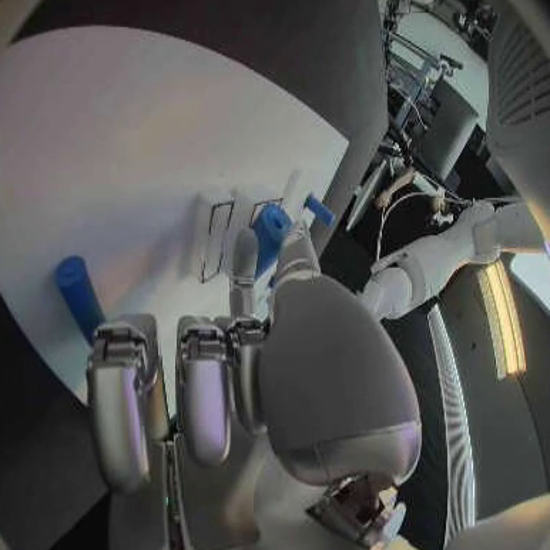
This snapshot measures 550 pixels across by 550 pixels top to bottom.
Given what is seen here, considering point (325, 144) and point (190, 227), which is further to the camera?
point (325, 144)

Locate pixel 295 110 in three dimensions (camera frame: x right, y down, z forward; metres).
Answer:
(0.017, -0.110, 0.139)

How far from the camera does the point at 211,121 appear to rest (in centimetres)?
9.0

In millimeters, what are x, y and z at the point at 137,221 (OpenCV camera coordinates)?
(-70, -23, 82)

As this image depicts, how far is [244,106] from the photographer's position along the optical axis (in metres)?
0.10

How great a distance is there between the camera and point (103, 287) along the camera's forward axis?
78mm

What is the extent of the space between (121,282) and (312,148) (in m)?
0.21

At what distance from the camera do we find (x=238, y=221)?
136 millimetres

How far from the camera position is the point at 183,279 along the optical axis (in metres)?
0.14

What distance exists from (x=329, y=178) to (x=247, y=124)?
0.23 m

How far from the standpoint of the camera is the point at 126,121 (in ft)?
0.18

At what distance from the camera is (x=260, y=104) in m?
0.11

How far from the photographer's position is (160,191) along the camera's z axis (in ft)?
0.28

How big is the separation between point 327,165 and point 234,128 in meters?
0.20

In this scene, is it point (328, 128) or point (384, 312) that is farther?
point (384, 312)

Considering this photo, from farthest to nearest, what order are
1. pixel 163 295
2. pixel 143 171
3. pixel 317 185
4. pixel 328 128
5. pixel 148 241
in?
pixel 317 185, pixel 328 128, pixel 163 295, pixel 148 241, pixel 143 171

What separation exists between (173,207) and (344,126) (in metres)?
0.25

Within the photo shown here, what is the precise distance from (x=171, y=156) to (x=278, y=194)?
125mm

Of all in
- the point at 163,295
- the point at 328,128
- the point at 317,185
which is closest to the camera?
the point at 163,295

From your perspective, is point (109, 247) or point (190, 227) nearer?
point (109, 247)

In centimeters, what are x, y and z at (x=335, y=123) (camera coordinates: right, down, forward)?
(7.7, -15.6, 21.1)

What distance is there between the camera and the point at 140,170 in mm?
71

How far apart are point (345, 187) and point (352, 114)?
0.21m
